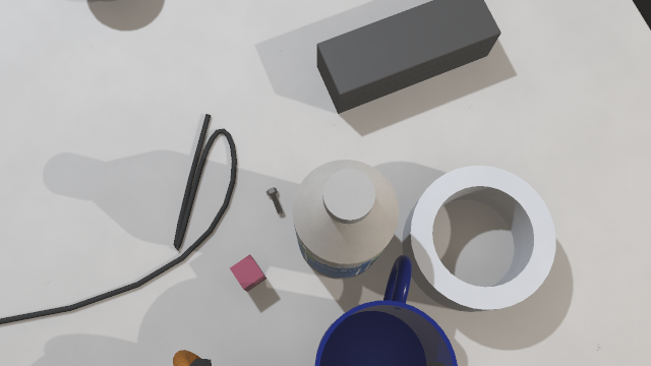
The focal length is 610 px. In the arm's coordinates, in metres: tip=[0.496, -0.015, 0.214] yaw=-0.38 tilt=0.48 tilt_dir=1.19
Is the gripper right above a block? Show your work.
Block: pixel (248, 272)
Spot straight below the gripper: (318, 349)
Offset right in the picture ~ -0.054 m
Offset up in the picture ~ 0.054 m
Picture right, in the arm's axes = (cos(yaw), sin(yaw)) = (cos(-0.38), sin(-0.38)) = (0.929, -0.371)
Picture up, in the arm's axes = (-sin(yaw), cos(yaw)) = (0.371, 0.929)
Move = offset right * picture right + offset up * picture up = -0.054 * (0.929, -0.371) + 0.054 * (0.371, 0.929) = (-0.030, 0.070) m
Target = tip + move = (0.496, -0.015) + (-0.030, 0.070) = (0.466, 0.055) m
Length of the move = sqrt((-0.030)**2 + 0.070**2) = 0.076 m
Lined up (within 0.02 m)? 0.076 >= 0.02, so no
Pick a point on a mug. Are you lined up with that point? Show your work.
Mug: pixel (386, 330)
Spot straight below the gripper: (318, 349)
Offset right in the picture ~ 0.053 m
Offset up in the picture ~ 0.013 m
Picture right, in the arm's axes = (cos(yaw), sin(yaw)) = (cos(-0.38), sin(-0.38)) = (0.929, -0.371)
Picture up, in the arm's axes = (-sin(yaw), cos(yaw)) = (0.371, 0.929)
Move = offset right * picture right + offset up * picture up = 0.053 * (0.929, -0.371) + 0.013 * (0.371, 0.929) = (0.054, -0.008) m
Target = tip + move = (0.496, -0.015) + (0.054, -0.008) = (0.550, -0.023) m
Length of the move = sqrt(0.054**2 + (-0.008)**2) = 0.055 m
Lined up (within 0.02 m)? 0.055 >= 0.02, so no
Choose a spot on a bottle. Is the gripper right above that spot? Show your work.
Bottle: pixel (343, 220)
Spot straight below the gripper: (318, 349)
Offset right in the picture ~ 0.013 m
Offset up in the picture ~ 0.073 m
Picture right, in the arm's axes = (cos(yaw), sin(yaw)) = (cos(-0.38), sin(-0.38)) = (0.929, -0.371)
Picture up, in the arm's axes = (-sin(yaw), cos(yaw)) = (0.371, 0.929)
Move = offset right * picture right + offset up * picture up = 0.013 * (0.929, -0.371) + 0.073 * (0.371, 0.929) = (0.039, 0.063) m
Target = tip + move = (0.496, -0.015) + (0.039, 0.063) = (0.535, 0.048) m
Length of the move = sqrt(0.039**2 + 0.063**2) = 0.074 m
Lined up (within 0.02 m)? 0.074 >= 0.02, so no
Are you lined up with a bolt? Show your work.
Bolt: pixel (275, 199)
Spot straight below the gripper: (318, 349)
Offset right in the picture ~ -0.038 m
Offset up in the picture ~ 0.116 m
Picture right, in the arm's axes = (cos(yaw), sin(yaw)) = (cos(-0.38), sin(-0.38)) = (0.929, -0.371)
Picture up, in the arm's axes = (-sin(yaw), cos(yaw)) = (0.371, 0.929)
Move = offset right * picture right + offset up * picture up = -0.038 * (0.929, -0.371) + 0.116 * (0.371, 0.929) = (0.008, 0.122) m
Target = tip + move = (0.496, -0.015) + (0.008, 0.122) = (0.504, 0.107) m
Length of the move = sqrt(0.008**2 + 0.122**2) = 0.122 m
Lined up (within 0.02 m)? 0.122 >= 0.02, so no
